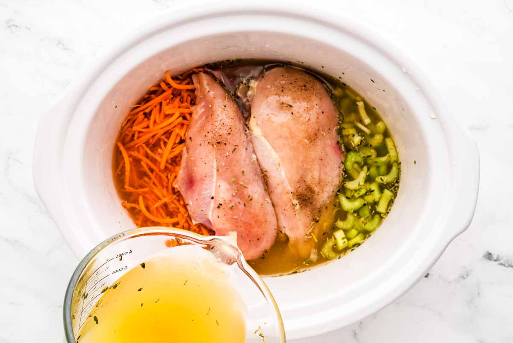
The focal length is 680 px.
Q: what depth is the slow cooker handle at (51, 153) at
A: 60.2 cm
